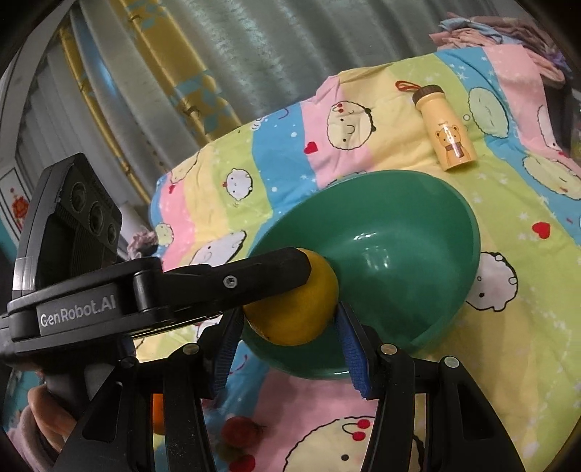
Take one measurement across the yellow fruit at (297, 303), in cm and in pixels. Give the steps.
True size ≈ 4.9 cm
Edges: (265, 339), (331, 268)
Size in the image = sqrt((331 - 265)^2 + (339 - 268)^2) = 97 px
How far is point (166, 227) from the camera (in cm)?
62.7
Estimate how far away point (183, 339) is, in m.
0.30
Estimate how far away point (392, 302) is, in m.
0.19
